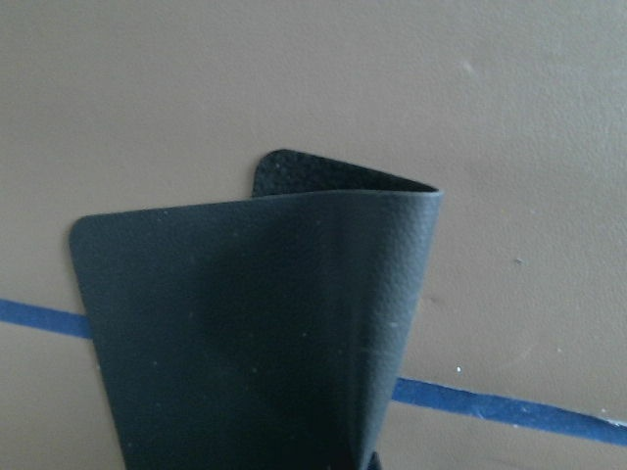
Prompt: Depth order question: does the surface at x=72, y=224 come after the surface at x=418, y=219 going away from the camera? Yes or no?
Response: Yes.

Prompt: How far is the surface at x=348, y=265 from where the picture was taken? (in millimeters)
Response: 147 millimetres.

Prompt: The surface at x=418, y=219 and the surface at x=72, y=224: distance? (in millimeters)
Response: 128 millimetres.

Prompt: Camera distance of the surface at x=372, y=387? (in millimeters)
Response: 156 millimetres.

